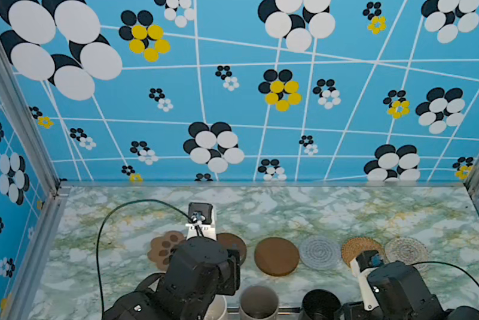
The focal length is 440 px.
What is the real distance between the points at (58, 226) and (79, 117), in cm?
28.3
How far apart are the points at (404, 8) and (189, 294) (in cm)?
75.5
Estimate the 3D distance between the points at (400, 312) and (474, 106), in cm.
72.3
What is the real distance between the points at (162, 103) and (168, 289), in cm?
65.6
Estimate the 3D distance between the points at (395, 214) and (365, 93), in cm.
32.6
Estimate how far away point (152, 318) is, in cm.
52.6
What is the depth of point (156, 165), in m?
1.224
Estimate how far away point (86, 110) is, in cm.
108.7
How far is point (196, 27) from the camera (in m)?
0.934
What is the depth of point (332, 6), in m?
0.903
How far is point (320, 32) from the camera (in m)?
0.945
